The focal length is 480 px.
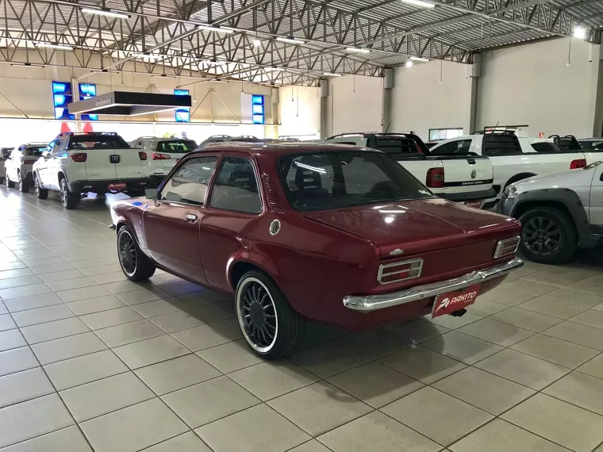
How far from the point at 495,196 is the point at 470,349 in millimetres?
4601

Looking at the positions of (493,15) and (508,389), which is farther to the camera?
(493,15)

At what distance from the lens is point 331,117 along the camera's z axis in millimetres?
30094

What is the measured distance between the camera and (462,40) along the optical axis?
19.6m

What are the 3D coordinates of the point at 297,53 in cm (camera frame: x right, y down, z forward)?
(-17, -835, 2317)

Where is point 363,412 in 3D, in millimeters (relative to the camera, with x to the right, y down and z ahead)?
(378, 1135, 2908)

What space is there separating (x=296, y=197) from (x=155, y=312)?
7.04 ft

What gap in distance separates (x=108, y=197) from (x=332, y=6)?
9.93 meters

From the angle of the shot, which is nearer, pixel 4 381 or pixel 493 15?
pixel 4 381

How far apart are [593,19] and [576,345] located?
1658 centimetres

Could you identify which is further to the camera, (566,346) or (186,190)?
(186,190)

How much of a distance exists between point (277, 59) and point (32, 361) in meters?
26.0

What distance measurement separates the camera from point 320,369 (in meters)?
3.47

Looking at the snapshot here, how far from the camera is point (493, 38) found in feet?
62.5

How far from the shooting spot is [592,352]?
3.72m

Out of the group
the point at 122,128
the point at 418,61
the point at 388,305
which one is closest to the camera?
the point at 388,305

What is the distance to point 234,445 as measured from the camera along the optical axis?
2605 millimetres

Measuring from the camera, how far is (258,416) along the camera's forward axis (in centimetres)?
288

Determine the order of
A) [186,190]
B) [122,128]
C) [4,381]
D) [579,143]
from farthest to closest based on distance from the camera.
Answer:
[122,128], [579,143], [186,190], [4,381]

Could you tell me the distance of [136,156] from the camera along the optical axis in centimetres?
1173

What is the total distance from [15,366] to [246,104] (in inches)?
1268

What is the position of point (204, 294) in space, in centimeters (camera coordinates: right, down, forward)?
(-107, 75, 525)

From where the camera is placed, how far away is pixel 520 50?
63.2 ft
